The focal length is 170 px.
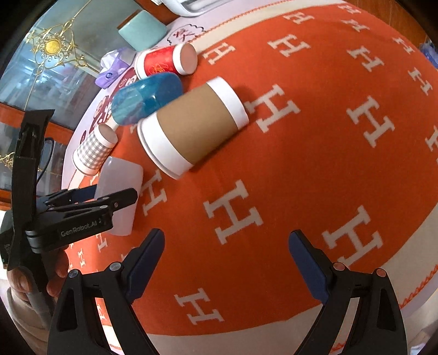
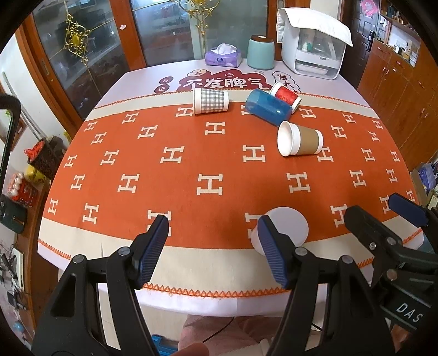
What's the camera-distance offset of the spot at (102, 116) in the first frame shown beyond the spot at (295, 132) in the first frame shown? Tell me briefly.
By about 20.1 cm.

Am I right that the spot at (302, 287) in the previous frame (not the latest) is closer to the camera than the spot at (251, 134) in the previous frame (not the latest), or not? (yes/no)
yes

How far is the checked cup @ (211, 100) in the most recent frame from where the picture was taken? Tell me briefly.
I'd say 38.4 cm.

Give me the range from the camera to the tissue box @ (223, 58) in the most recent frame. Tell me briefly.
It's roughly 55.9 cm from the lens.

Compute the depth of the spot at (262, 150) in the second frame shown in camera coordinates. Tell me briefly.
Roughly 36.1 cm from the viewpoint.

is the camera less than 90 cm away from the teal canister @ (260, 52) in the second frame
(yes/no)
yes

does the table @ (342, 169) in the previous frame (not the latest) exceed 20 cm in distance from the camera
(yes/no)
no

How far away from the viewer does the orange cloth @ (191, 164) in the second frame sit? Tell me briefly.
Somewhere near 34.9 cm.

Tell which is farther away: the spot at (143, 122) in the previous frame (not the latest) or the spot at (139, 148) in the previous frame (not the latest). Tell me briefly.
The spot at (139, 148) in the previous frame (not the latest), I'd say.

